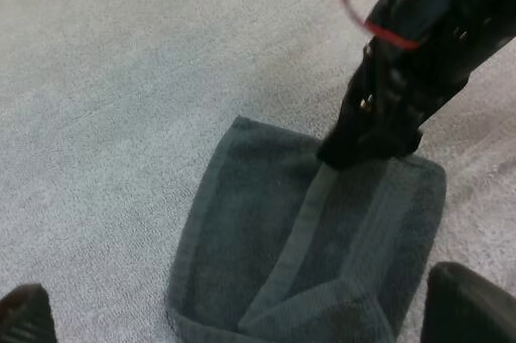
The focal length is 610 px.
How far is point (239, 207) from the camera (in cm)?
45.7
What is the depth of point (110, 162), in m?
0.481
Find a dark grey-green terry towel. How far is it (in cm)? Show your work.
Location: (301, 255)
Endpoints: (176, 253), (414, 290)
Apparent size = √((414 - 176)² + (290 - 253)²) = 241 px
Actual size ≈ 16.4 cm
Depth = focal length · actual size / apparent size = 610 · 16.4 / 241 = 41.5 cm
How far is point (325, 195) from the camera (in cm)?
46.0
